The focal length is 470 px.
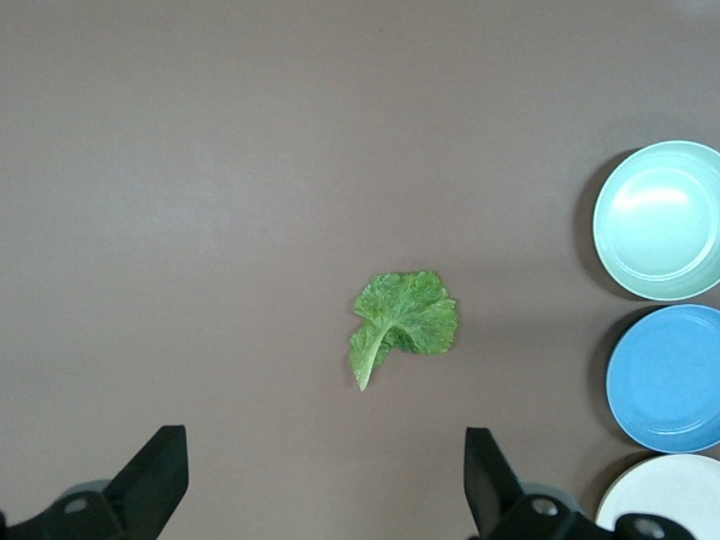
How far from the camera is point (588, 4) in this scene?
0.590 metres

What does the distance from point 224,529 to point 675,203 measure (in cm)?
74.6

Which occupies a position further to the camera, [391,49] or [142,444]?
[142,444]

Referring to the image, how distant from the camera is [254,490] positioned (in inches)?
25.25

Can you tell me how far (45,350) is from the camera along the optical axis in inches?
24.40

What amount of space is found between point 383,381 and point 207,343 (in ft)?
0.787

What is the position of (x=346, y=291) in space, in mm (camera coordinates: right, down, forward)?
(-18, 28, 618)

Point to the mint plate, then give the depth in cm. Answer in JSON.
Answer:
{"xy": [669, 218], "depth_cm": 60.9}

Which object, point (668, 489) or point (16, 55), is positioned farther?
point (668, 489)

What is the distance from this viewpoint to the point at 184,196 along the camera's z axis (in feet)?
1.981

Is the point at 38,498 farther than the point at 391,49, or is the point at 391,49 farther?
the point at 38,498

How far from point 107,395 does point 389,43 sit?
59.1 cm

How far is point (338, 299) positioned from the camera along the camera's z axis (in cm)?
61.9

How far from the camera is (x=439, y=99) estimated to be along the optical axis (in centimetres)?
59.8

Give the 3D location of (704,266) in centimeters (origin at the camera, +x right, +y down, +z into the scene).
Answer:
(44.6, -0.4, 60.9)

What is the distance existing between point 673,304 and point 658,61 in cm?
31.3

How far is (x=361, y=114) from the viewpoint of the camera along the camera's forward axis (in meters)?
0.598

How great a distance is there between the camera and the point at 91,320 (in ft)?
2.024
